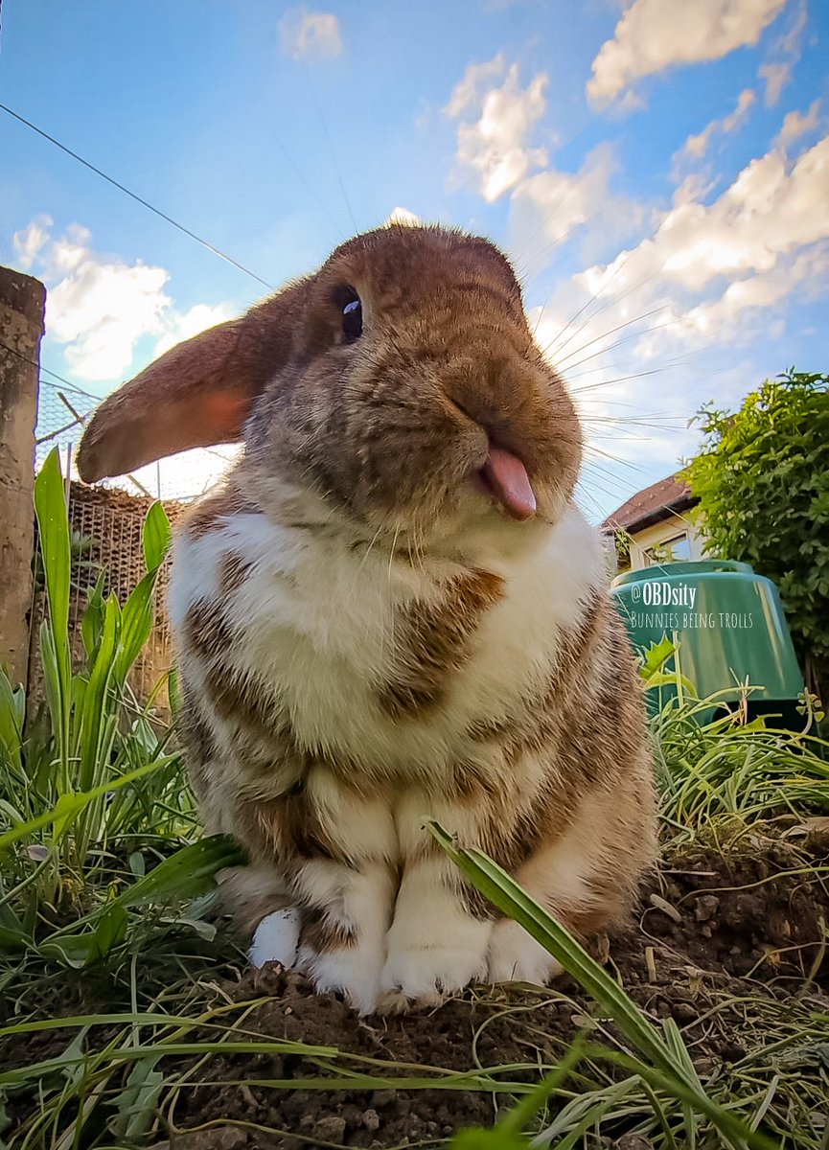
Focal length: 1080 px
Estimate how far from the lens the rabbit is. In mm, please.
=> 436
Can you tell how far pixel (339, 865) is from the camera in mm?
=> 455
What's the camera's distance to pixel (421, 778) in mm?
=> 448
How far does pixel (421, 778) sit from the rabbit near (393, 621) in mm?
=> 68
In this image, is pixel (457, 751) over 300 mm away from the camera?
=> Yes
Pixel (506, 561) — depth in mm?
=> 454
